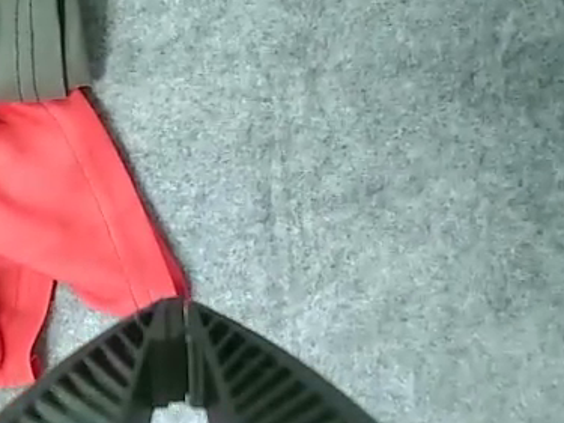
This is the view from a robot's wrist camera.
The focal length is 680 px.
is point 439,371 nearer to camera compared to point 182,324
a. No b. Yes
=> a
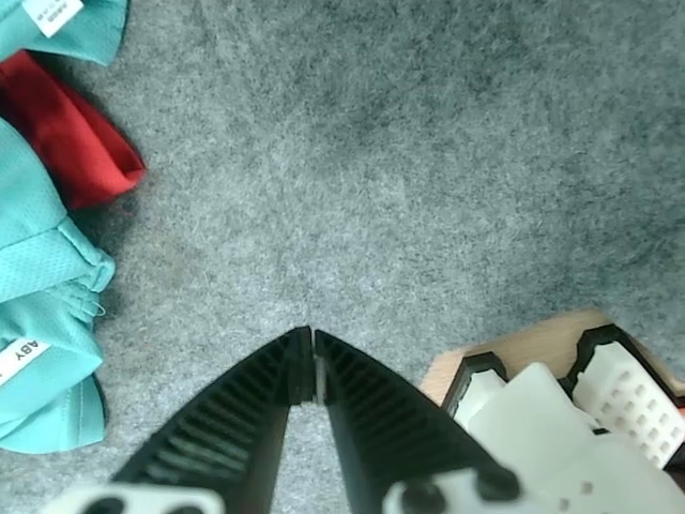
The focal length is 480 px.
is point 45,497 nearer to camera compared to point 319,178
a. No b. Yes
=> a
